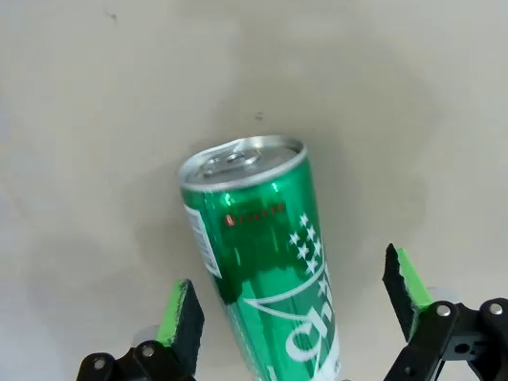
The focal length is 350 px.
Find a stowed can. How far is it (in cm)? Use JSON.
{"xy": [248, 194], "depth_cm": 11.4}
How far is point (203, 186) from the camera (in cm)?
11.6
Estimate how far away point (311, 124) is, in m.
0.16
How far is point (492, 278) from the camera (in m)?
0.21
